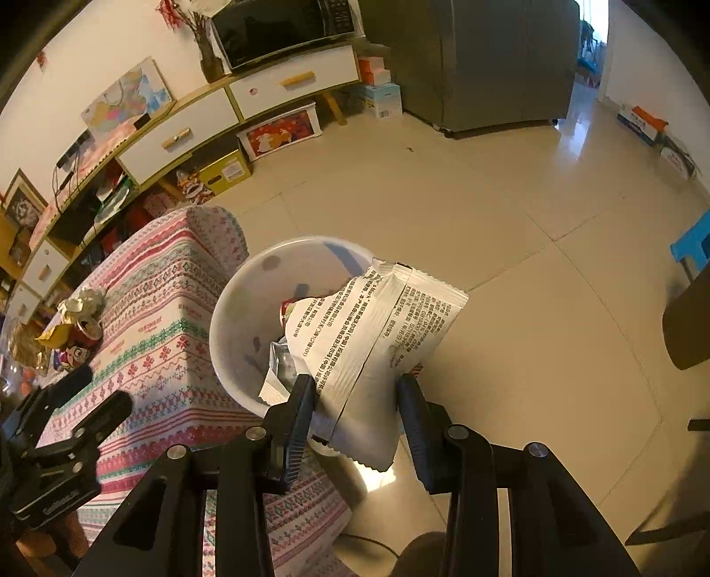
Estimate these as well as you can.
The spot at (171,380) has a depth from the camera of 8.9 in.
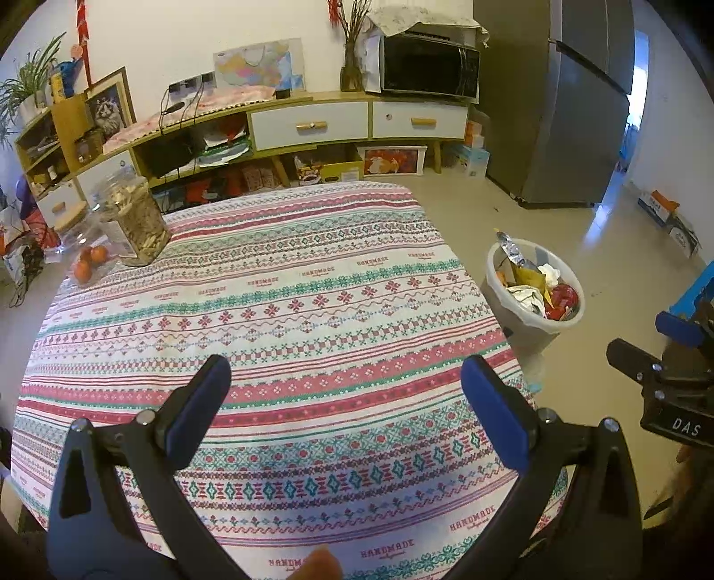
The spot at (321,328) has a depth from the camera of 11.0 in.
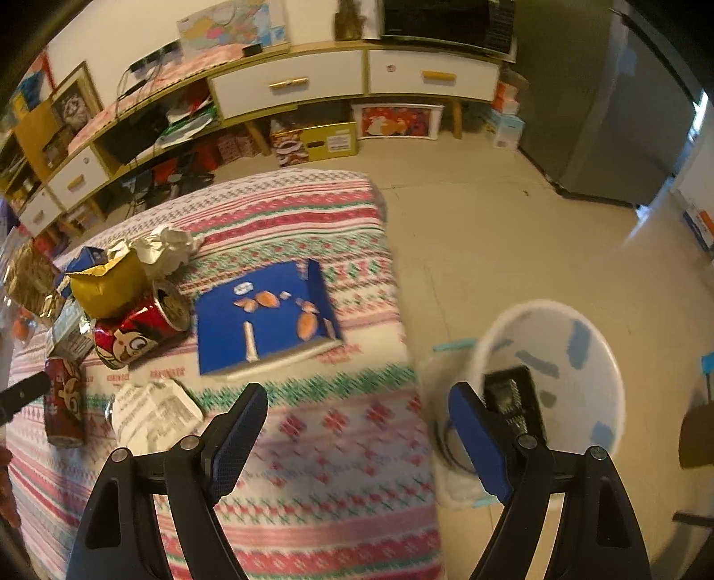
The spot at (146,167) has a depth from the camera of 27.6 in.
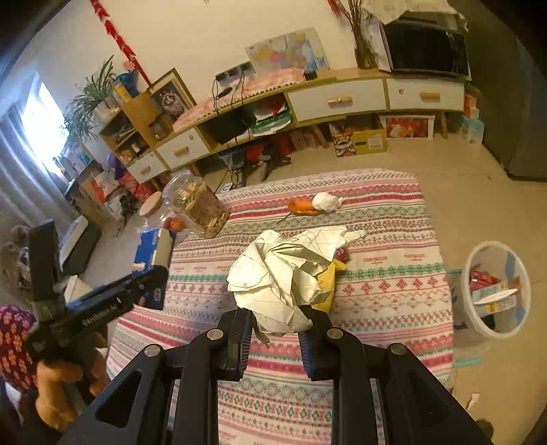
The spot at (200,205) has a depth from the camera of 16.9 in.
